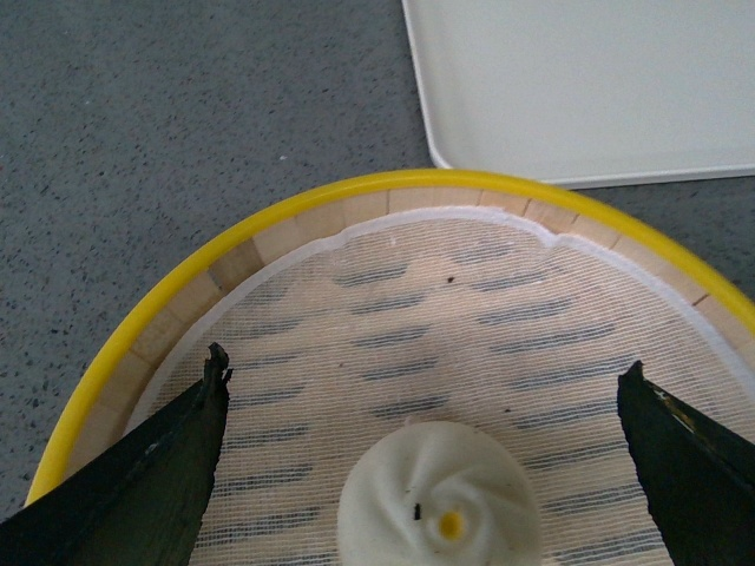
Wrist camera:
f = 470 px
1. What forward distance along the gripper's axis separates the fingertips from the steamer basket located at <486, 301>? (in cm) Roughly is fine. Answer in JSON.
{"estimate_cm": 8}
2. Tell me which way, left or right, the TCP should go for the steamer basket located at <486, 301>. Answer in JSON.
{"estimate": "right"}
